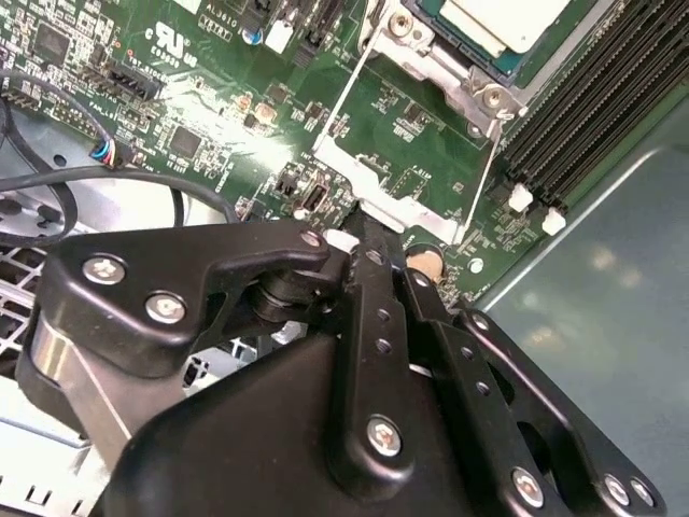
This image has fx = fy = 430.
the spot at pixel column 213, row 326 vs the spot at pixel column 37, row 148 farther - the spot at pixel column 37, row 148
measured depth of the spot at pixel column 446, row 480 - 0.069 m
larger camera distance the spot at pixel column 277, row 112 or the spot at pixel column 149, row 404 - the spot at pixel column 277, row 112
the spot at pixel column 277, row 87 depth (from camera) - 0.170 m
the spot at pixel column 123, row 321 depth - 0.063 m
